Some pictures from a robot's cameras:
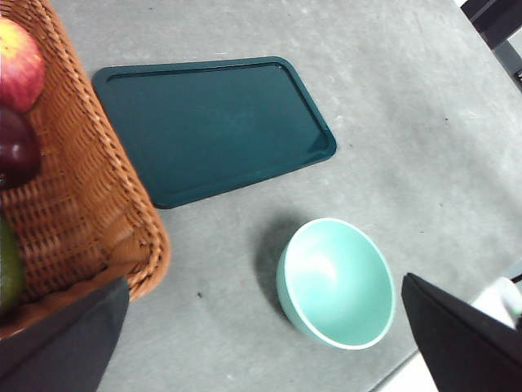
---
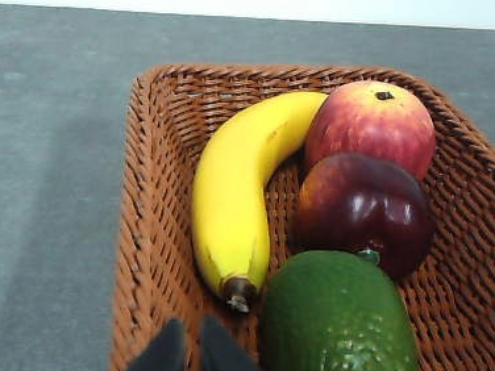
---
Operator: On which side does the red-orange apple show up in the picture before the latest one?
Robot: left
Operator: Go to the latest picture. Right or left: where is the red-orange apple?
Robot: right
